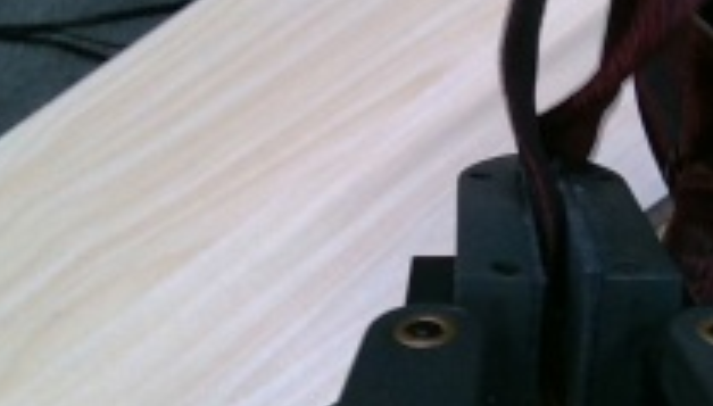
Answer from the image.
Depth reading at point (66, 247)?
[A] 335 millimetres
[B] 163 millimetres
A
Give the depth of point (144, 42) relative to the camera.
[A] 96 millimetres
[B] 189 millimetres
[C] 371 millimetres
C
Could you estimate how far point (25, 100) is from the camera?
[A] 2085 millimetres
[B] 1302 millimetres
B
